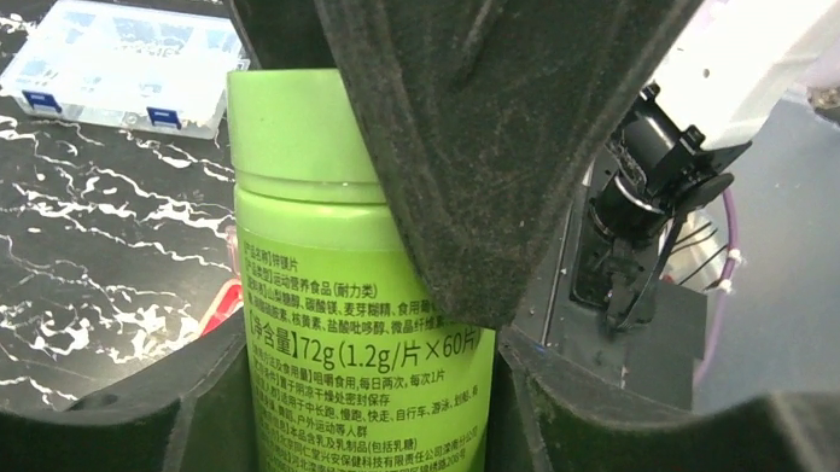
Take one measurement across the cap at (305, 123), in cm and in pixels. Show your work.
Physical size ≈ 1.8 cm
Edges: (304, 70), (307, 201)
Size in the image = sqrt((307 - 304)^2 + (201 - 70)^2) = 131 px
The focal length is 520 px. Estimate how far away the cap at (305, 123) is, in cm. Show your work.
Depth = focal length * physical size / size in the image = 520 * 1.8 / 131 = 7.1 cm
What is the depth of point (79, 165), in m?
0.488
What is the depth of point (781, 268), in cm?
47.8
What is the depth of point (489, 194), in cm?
6.8
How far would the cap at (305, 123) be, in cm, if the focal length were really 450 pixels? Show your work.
Depth = focal length * physical size / size in the image = 450 * 1.8 / 131 = 6.2 cm
